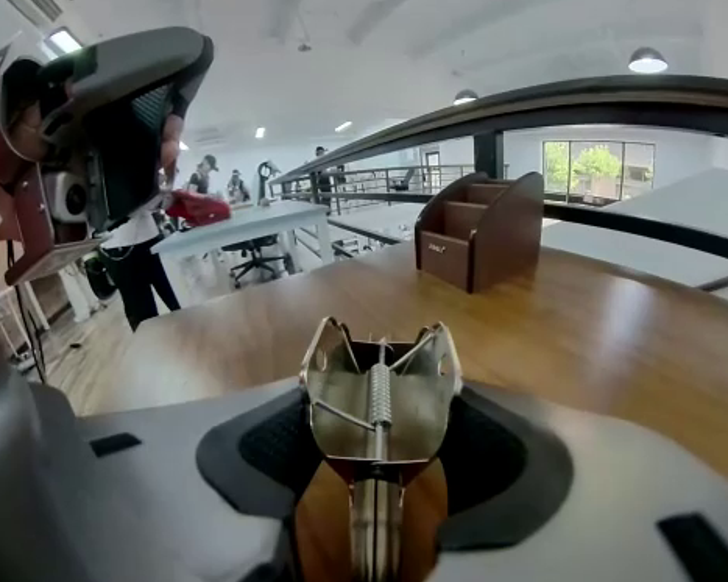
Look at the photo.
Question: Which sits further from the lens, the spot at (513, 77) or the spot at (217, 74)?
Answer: the spot at (513, 77)

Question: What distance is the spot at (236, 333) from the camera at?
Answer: about 0.24 m

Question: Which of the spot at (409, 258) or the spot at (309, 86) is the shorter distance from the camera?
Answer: the spot at (409, 258)

